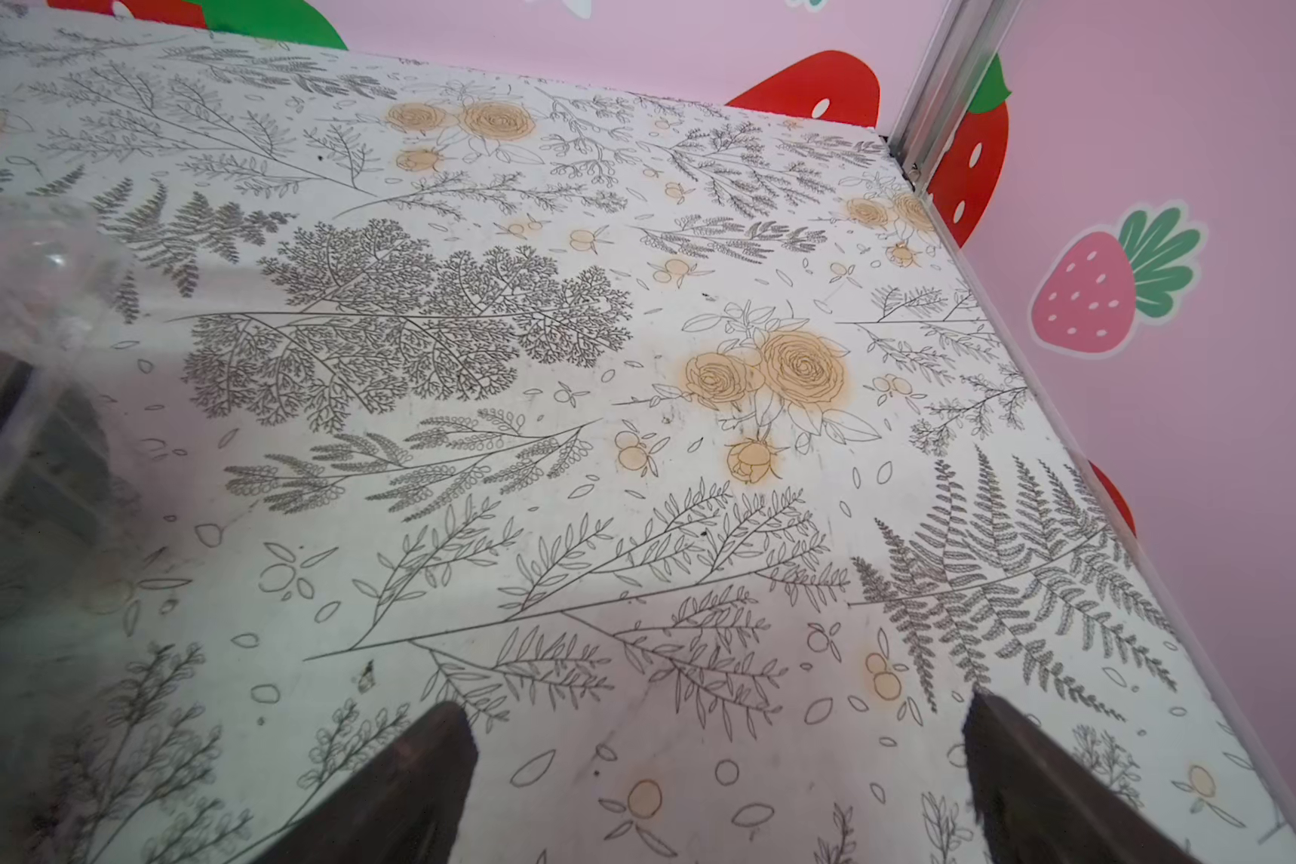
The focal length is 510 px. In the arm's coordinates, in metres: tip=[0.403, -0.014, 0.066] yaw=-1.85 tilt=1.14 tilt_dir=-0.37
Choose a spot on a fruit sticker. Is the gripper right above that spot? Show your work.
Fruit sticker: at (1119, 281)
Spot straight below the gripper: (677, 777)
Offset right in the picture ≈ 0.239 m
Offset up in the picture ≈ 0.231 m
Picture right, in the arm's axes = (cos(yaw), sin(yaw)) = (cos(-1.85), sin(-1.85)) = (-0.276, -0.961)
Picture up, in the arm's axes = (-sin(yaw), cos(yaw)) = (0.961, -0.276)
Move = offset right · picture right + offset up · picture up = 0.239 · (-0.276, -0.961) + 0.231 · (0.961, -0.276) = (0.156, -0.293) m
Goal = tip + move = (0.403, -0.014) + (0.156, -0.293) = (0.559, -0.307) m
Distance to move = √(0.156² + (-0.293)²) = 0.332 m
Lined up (within 0.02 m)? 0.332 ≥ 0.02, so no
